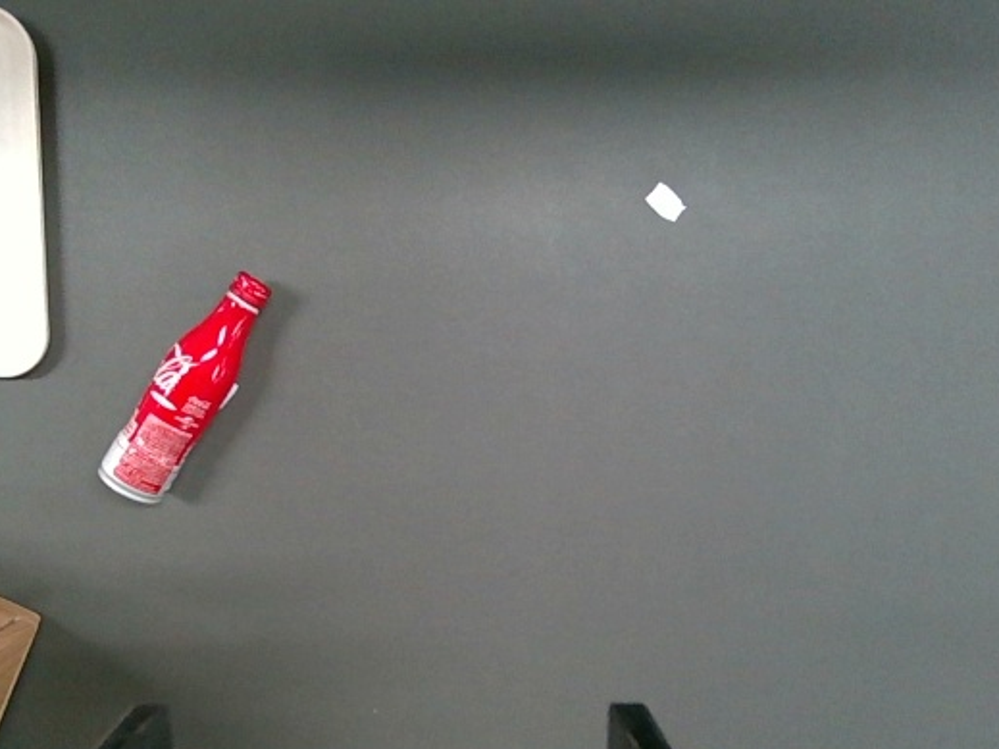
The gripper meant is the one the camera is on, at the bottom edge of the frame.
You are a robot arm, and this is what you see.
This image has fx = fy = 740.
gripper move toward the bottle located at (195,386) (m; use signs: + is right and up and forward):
-0.159, +0.060, +0.384
